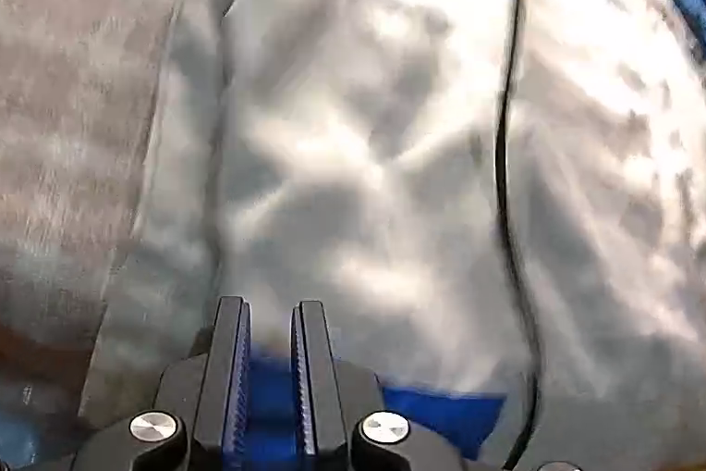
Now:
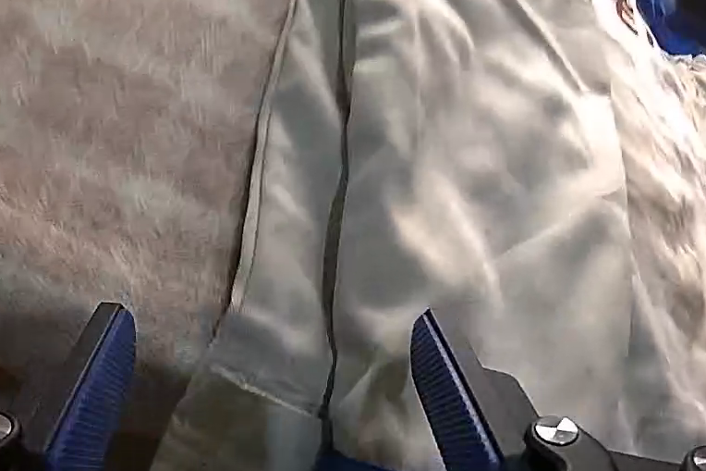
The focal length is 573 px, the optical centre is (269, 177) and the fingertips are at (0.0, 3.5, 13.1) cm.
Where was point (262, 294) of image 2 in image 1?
[162, 218]
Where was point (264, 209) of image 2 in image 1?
[162, 146]
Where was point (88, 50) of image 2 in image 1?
[7, 36]
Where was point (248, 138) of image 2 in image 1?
[150, 89]
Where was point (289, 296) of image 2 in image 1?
[186, 216]
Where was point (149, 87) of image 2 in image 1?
[61, 59]
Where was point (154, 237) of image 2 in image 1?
[72, 183]
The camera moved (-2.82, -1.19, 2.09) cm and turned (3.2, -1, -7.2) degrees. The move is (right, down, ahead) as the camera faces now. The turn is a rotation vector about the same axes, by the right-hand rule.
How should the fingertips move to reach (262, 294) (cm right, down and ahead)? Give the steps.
Match in image 1: (162, 218)
Lens distortion: small
With the camera's turn undone = (162, 218) rotated by (-3.2, 1, 7.2) degrees = (165, 237)
Parallax in x = 165 - 262 = -97 px
Pixels from centre = 165 - 269 = -104 px
Depth = (focal length · move right - pixels from centre · move ahead) / parallax = (573 · (-2.82) - (-104) · 2.09) / (-97) = (-1615.86 - (-217.36)) / (-97) = -1398.5 / (-97) = 14.4 cm
Right of the camera = (x - centre x) · depth / focal length = (262 - 269) · 14.4 / 573 = -0.2 cm
Down from the camera = (y - centre y) · depth / focal length = (294 - 177) · 14.4 / 573 = 2.9 cm
Offset = (right, down, depth) - fingertips = (-0.2, 2.9, 14.4) - (0.0, 3.5, 13.1) = (-0.2, -0.6, 1.3) cm
Between the fingers? maybe
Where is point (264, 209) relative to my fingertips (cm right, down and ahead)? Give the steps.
Match in image 1: (162, 146)
Lens distortion: small
With the camera's turn undone = (162, 146) rotated by (-3.2, 1, 7.2) degrees = (175, 166)
Parallax in x = 175 - 264 = -89 px
Pixels from centre = 175 - 269 = -94 px
Depth = (focal length · move right - pixels from centre · move ahead) / parallax = (573 · (-2.82) - (-94) · 2.09) / (-89) = (-1615.86 - (-196.46)) / (-89) = -1419.4 / (-89) = 15.9 cm
Right of the camera = (x - centre x) · depth / focal length = (264 - 269) · 15.9 / 573 = -0.1 cm
Down from the camera = (y - centre y) · depth / focal length = (209 - 177) · 15.9 / 573 = 0.9 cm
Offset = (right, down, depth) - fingertips = (-0.1, 0.9, 15.9) - (0.0, 3.5, 13.1) = (-0.1, -2.6, 2.8) cm
Between the fingers? no
